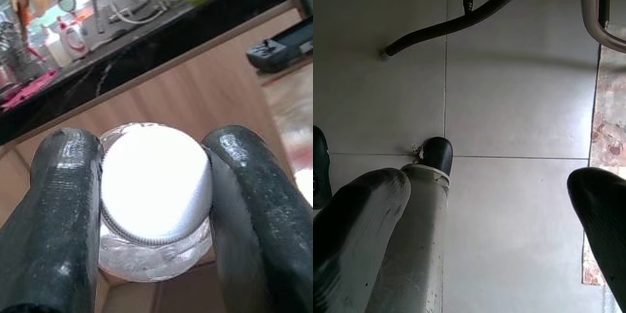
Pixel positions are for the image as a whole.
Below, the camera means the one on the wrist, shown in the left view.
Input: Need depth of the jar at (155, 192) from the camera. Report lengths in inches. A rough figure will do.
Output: 4 in.
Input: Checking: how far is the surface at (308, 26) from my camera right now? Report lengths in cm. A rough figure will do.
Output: 57 cm.
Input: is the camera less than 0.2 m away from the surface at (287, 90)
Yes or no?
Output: No.
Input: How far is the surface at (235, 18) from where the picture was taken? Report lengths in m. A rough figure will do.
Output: 0.95 m.
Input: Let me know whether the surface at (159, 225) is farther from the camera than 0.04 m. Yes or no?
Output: Yes.
